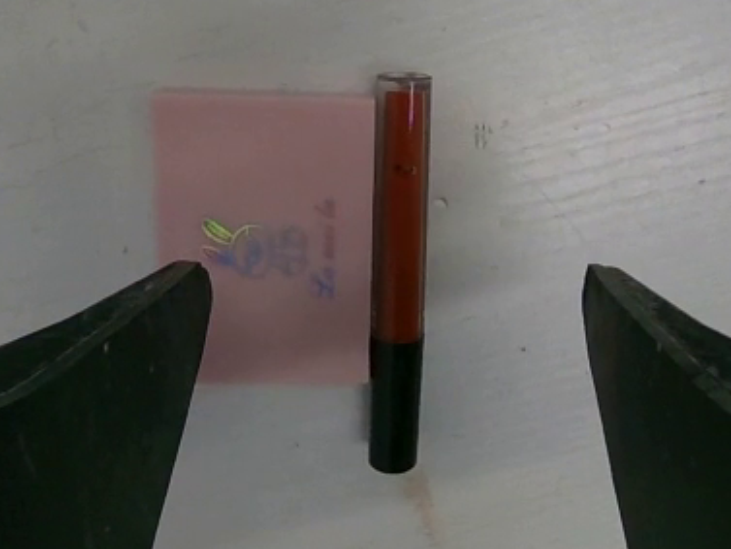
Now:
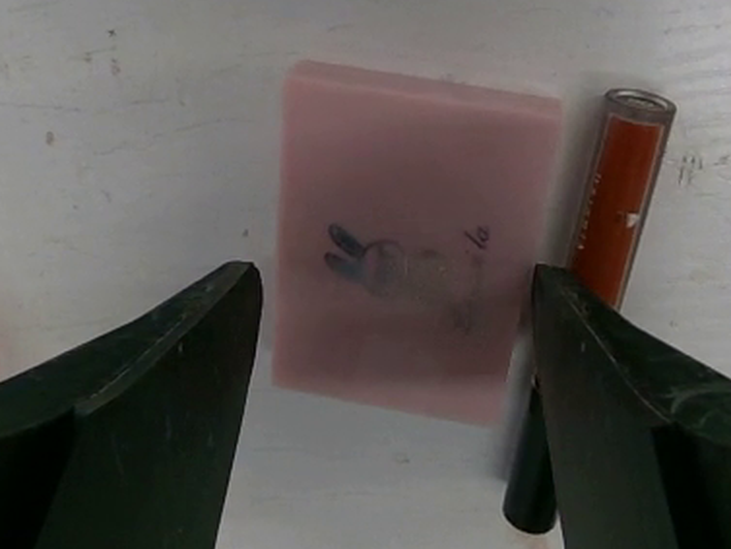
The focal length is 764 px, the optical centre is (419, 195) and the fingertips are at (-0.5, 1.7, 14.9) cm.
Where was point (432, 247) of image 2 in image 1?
[290, 225]
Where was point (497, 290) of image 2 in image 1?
[348, 254]
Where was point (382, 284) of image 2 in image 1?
[252, 266]
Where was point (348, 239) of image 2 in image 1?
[218, 233]
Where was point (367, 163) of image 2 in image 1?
[226, 161]
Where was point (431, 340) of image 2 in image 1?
[299, 310]
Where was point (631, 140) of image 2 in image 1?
[403, 107]
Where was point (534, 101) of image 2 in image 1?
[353, 97]
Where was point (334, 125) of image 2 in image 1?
[195, 133]
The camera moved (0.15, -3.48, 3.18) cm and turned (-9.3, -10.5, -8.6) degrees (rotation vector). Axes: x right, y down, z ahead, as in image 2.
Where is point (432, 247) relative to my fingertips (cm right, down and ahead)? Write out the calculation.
Same point in image 1: (290, 225)
Lens distortion: small
With the camera's turn undone = (290, 225) rotated by (9.3, 10.5, 8.6) degrees = (437, 92)
Shift in y = 92 - 247 = -155 px
Pixels from centre = 92 - 195 = -103 px
Depth = (focal length × move down - pixels from centre × move ahead) / shift = (764 × (-3.48) - (-103) × 3.18) / (-155) = (-2658.72 - (-327.54)) / (-155) = -2331.18 / (-155) = 15.0 cm
Right of the camera = (x - centre x) × depth / focal length = (432 - 419) × 15.0 / 764 = 0.3 cm
Down from the camera = (y - centre y) × depth / focal length = (247 - 195) × 15.0 / 764 = 1.0 cm
Offset = (right, down, depth) - fingertips = (0.3, 1.0, 15.0) - (-0.5, 1.7, 14.9) = (0.8, -0.7, 0.1) cm
Between the fingers? maybe
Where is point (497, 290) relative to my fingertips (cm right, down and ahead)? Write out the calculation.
Same point in image 1: (348, 254)
Lens distortion: small
With the camera's turn undone = (348, 254) rotated by (9.3, 10.5, 8.6) degrees = (489, 129)
Shift in y = 129 - 290 = -161 px
Pixels from centre = 129 - 195 = -66 px
Depth = (focal length × move down - pixels from centre × move ahead) / shift = (764 × (-3.48) - (-66) × 3.18) / (-161) = (-2658.72 - (-209.88)) / (-161) = -2448.84 / (-161) = 15.2 cm
Right of the camera = (x - centre x) × depth / focal length = (497 - 419) × 15.2 / 764 = 1.6 cm
Down from the camera = (y - centre y) × depth / focal length = (290 - 195) × 15.2 / 764 = 1.9 cm
Offset = (right, down, depth) - fingertips = (1.6, 1.9, 15.2) - (-0.5, 1.7, 14.9) = (2.1, 0.2, 0.3) cm
Between the fingers? maybe
